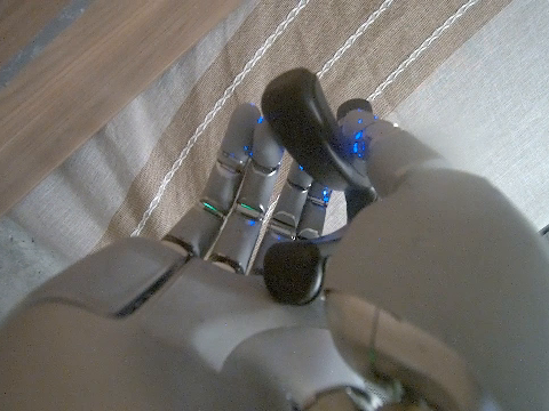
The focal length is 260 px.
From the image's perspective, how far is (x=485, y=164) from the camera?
0.594 meters

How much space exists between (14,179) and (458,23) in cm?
83.6

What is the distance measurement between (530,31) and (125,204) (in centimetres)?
91.2

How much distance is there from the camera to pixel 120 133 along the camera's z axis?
1.654ft

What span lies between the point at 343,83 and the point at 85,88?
1.420 feet

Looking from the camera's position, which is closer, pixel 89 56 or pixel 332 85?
pixel 89 56

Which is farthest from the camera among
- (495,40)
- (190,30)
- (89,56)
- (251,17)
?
(495,40)

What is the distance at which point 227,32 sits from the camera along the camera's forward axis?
48.5 cm

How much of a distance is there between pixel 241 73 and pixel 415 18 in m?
0.357

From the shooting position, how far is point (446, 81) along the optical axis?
1.765ft

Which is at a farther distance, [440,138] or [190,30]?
[440,138]

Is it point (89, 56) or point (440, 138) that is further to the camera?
point (440, 138)

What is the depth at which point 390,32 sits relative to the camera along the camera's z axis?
50.7cm

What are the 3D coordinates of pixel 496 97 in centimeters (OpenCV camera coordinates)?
(49.7, -22.2, 55.5)

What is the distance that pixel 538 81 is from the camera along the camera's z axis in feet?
1.815

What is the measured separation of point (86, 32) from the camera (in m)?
0.272

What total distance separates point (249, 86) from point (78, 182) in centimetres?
38.1

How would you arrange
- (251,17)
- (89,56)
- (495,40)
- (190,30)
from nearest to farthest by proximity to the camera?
(89,56), (190,30), (251,17), (495,40)

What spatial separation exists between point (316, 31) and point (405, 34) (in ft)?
0.596

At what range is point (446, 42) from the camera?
51.9cm

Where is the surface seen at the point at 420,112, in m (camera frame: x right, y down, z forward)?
(0.320, -0.187, 0.550)

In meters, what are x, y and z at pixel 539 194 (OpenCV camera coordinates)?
(0.681, -0.025, 0.625)

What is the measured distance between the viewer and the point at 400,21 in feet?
1.649
